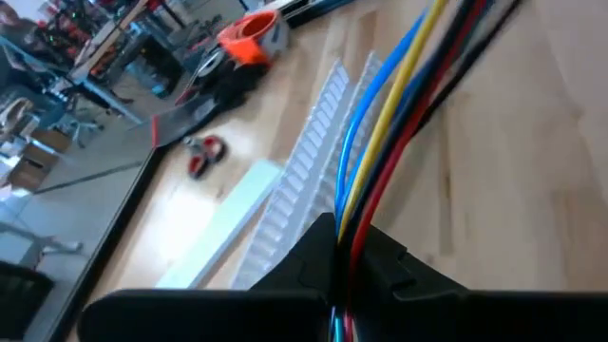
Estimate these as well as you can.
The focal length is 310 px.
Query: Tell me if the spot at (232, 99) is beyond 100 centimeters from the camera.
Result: no
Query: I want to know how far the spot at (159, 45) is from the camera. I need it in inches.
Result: 149.0 inches
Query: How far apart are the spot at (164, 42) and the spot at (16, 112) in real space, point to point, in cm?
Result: 206.5 centimeters
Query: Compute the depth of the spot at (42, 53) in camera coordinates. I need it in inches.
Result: 107.1 inches
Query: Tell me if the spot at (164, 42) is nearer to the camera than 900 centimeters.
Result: yes
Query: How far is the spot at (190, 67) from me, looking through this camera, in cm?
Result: 319.7 centimeters
